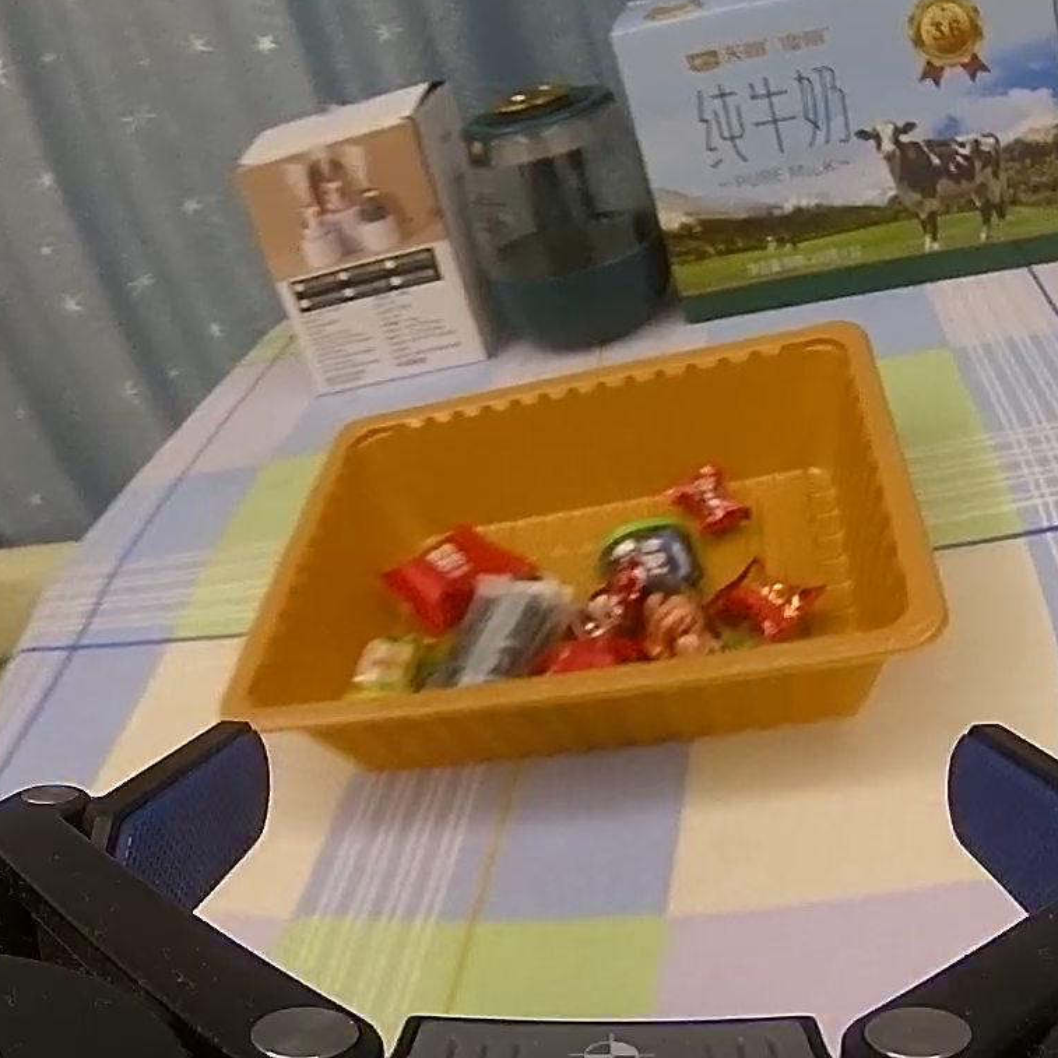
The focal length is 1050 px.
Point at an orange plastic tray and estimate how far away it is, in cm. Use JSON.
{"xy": [554, 464], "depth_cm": 53.3}
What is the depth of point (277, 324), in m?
0.919
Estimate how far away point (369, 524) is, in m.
0.522
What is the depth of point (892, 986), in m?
0.291
